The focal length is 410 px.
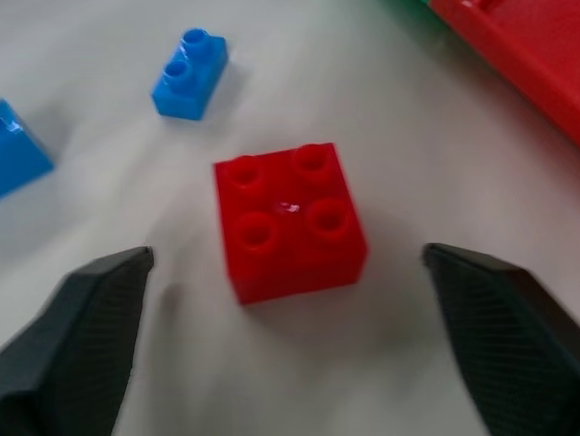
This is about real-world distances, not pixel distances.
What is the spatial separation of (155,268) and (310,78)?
8.6cm

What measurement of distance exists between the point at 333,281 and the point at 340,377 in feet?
0.074

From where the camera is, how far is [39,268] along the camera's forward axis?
0.113m

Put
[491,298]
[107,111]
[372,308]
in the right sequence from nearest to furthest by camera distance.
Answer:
[491,298], [372,308], [107,111]

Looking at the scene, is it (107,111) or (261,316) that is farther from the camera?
(107,111)

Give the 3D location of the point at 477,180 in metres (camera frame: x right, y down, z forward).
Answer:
(0.055, -0.011, 0.121)

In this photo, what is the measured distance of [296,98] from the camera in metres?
0.143

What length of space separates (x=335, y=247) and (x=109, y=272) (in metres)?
0.046

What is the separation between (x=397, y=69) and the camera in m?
0.147

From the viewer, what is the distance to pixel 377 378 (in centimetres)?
9.4

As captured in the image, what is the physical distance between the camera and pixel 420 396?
9.0cm

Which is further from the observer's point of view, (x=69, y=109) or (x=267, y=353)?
(x=69, y=109)

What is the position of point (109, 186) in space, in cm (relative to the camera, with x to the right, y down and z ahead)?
(-5.7, -1.0, 12.6)

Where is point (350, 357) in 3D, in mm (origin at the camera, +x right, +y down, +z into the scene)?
(14, 33, 97)

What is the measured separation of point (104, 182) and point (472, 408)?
118mm

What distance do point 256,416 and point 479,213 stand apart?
0.261ft

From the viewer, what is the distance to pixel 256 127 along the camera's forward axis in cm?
13.7

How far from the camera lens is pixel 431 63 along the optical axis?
148 millimetres

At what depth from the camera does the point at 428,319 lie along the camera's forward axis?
3.93 inches

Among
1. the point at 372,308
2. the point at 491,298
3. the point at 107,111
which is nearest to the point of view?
the point at 491,298

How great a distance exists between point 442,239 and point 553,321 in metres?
0.047

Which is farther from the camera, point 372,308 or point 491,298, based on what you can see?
point 372,308

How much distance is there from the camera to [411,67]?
14.7 centimetres
